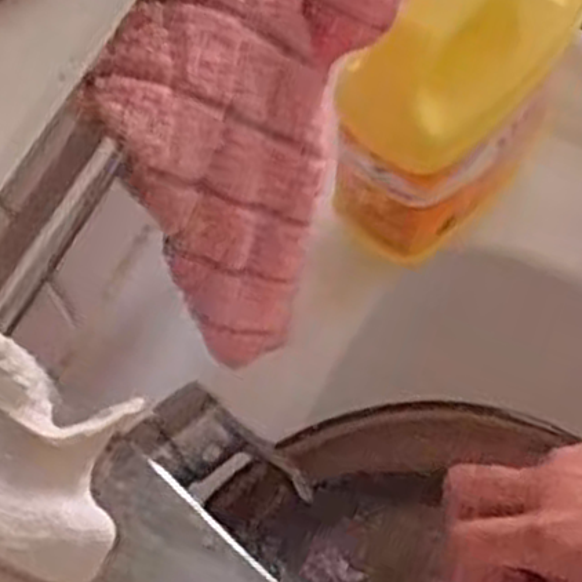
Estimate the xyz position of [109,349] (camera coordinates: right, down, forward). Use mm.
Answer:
(-102, 33, 603)

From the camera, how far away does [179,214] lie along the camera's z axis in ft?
1.26

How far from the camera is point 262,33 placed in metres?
0.37

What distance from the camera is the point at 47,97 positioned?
0.862 feet

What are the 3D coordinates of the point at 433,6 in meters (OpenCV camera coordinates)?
(0.063, -0.125, 0.475)

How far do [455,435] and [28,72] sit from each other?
1.221 ft

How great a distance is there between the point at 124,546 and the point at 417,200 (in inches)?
10.12

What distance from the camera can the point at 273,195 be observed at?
16.60 inches

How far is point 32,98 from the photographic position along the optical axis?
26.2 cm

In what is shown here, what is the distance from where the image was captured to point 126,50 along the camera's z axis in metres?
0.34

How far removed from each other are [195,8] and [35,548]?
0.18 m

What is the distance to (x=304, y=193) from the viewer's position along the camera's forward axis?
1.424ft

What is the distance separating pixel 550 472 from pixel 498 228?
0.23 m

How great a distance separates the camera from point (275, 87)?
1.268 ft

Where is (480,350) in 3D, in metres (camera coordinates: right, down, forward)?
(0.125, 0.040, 0.702)

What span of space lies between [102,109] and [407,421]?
11.93 inches

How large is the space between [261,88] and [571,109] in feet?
1.17

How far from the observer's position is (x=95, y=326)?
1.936 feet
